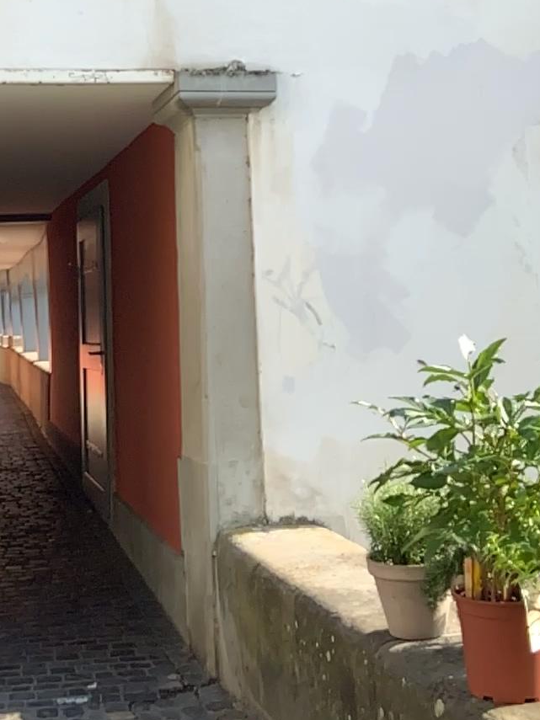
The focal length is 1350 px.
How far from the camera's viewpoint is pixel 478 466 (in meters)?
2.90

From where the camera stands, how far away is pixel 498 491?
2908 mm

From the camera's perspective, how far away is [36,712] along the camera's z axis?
468cm

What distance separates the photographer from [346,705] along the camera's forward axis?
3.64 meters
